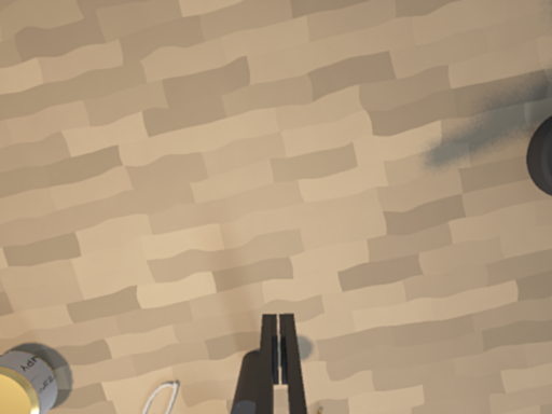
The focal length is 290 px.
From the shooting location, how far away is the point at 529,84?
28.2 centimetres

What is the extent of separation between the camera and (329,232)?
1.009ft

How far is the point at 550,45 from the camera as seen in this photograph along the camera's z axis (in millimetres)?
277

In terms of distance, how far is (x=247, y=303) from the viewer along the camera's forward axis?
321 millimetres

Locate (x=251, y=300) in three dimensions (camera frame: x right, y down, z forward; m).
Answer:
(-0.027, 0.102, 0.321)

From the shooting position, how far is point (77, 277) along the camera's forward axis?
32.4 cm

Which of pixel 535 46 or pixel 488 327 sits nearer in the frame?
pixel 535 46

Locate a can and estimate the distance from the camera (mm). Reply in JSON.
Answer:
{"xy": [26, 384], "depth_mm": 307}

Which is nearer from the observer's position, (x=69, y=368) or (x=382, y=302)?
(x=382, y=302)

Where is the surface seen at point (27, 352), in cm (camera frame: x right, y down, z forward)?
(-28.7, 16.8, 33.8)

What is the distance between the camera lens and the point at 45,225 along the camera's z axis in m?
0.317

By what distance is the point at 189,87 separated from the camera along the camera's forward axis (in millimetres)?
292

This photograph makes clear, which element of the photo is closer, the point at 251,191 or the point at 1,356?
the point at 251,191

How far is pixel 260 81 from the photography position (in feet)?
0.950

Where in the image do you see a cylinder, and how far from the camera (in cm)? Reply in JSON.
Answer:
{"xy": [246, 385], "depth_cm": 27.6}

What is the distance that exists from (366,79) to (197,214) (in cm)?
21.7

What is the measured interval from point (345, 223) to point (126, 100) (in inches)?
10.11

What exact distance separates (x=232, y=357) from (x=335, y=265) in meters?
0.157

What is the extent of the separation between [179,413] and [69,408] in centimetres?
13.2
